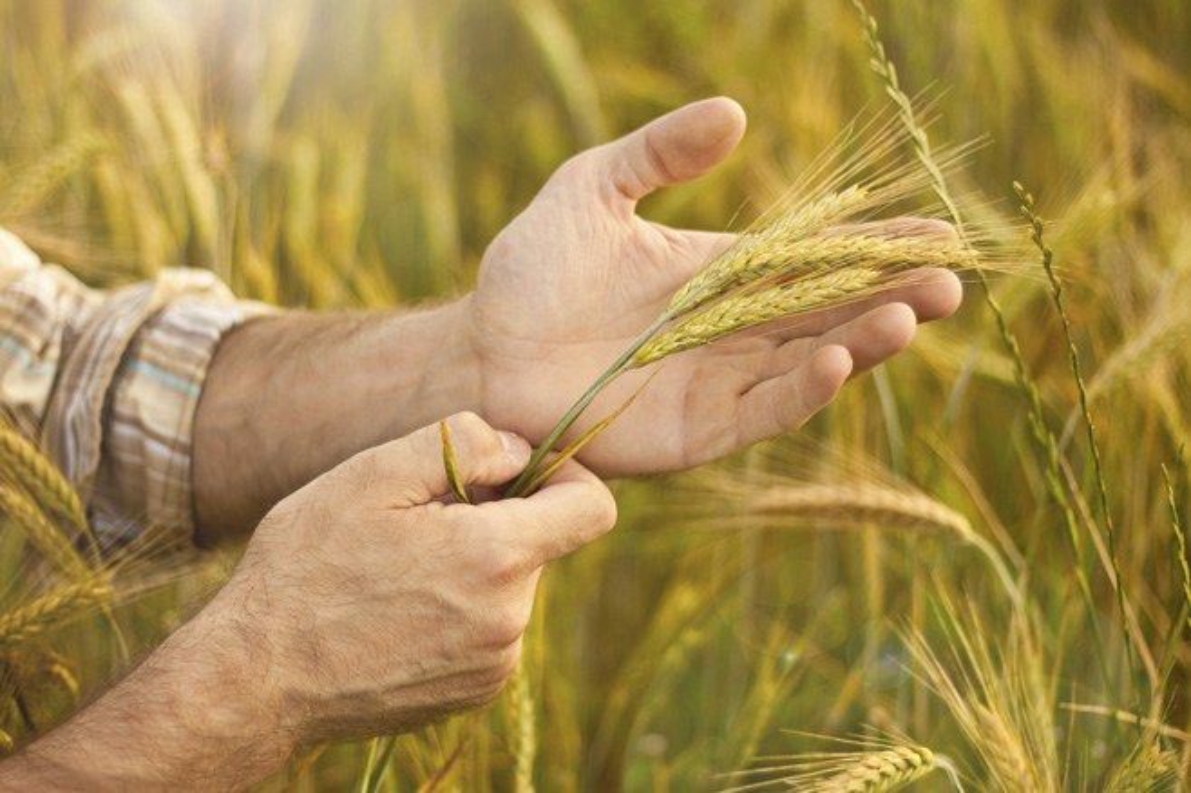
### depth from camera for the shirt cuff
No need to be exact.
779 mm

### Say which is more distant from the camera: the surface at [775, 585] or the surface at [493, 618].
the surface at [775, 585]

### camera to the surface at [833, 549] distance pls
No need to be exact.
931 mm

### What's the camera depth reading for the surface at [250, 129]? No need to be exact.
1019 mm

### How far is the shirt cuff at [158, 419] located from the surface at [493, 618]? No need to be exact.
217 mm

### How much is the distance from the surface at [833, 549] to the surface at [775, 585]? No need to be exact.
36 mm

